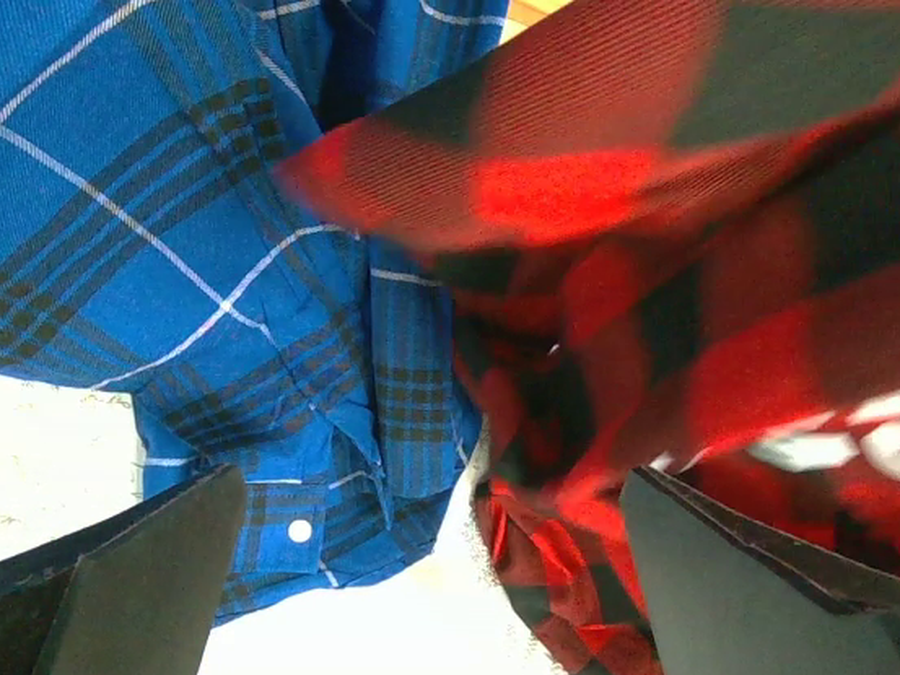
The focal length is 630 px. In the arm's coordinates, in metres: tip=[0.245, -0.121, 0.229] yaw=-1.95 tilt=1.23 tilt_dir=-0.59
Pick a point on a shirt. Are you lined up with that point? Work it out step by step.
Shirt: at (173, 264)
Spot straight below the gripper: (213, 540)
Error right in the picture ~ -0.050 m
Error up in the picture ~ 0.095 m
Picture right, in the arm's axes = (cos(yaw), sin(yaw)) = (cos(-1.95), sin(-1.95)) = (-0.370, -0.929)
Picture up, in the arm's axes = (-sin(yaw), cos(yaw)) = (0.929, -0.370)
Move = error right * picture right + error up * picture up = -0.050 * (-0.370, -0.929) + 0.095 * (0.929, -0.370) = (0.107, 0.011) m
New position = tip + move = (0.245, -0.121) + (0.107, 0.011) = (0.352, -0.110) m
Distance to move = sqrt(0.107**2 + 0.011**2) = 0.108 m
Lined up (within 0.02 m)? 0.108 >= 0.02, so no
